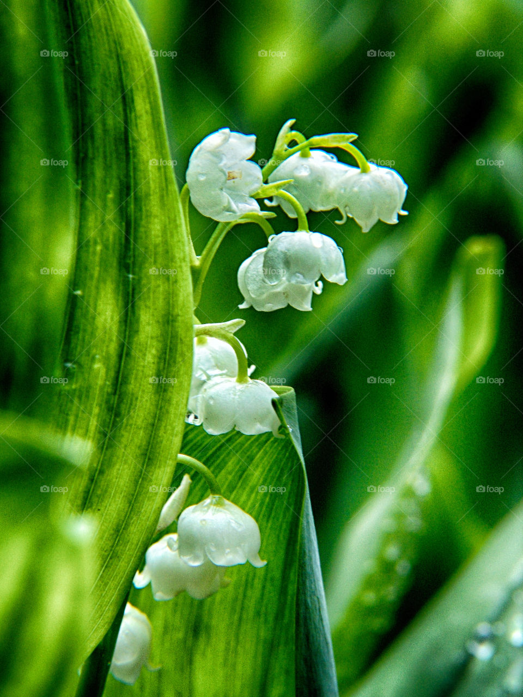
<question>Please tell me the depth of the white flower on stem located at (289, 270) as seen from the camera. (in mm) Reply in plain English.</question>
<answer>The camera sees the white flower on stem located at (289, 270) at a depth of 81 mm.</answer>
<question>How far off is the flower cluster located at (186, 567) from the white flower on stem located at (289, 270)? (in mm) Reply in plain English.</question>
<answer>The white flower on stem located at (289, 270) and the flower cluster located at (186, 567) are 27 mm apart.</answer>
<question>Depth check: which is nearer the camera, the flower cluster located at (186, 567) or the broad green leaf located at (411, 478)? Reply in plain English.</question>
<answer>Between the flower cluster located at (186, 567) and the broad green leaf located at (411, 478), the one closer to the camera is the flower cluster.</answer>
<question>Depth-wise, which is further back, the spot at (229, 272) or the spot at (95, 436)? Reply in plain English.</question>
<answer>Of the spot at (229, 272) and the spot at (95, 436), the more remote from the camera is the spot at (229, 272).</answer>
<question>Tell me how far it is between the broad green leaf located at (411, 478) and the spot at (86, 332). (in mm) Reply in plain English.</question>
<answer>Between the broad green leaf located at (411, 478) and the spot at (86, 332), the distance is 63 mm.</answer>
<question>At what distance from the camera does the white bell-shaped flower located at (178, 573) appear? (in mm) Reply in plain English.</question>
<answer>The scene depth at the white bell-shaped flower located at (178, 573) is 80 mm.</answer>
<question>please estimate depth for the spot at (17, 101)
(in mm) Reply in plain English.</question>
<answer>The scene depth at the spot at (17, 101) is 63 mm.</answer>
